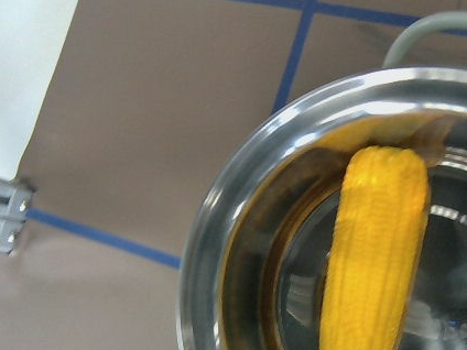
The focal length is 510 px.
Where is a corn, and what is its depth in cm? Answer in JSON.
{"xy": [381, 215], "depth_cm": 27.9}
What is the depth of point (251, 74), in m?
0.418
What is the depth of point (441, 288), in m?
0.337
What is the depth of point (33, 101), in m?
0.487
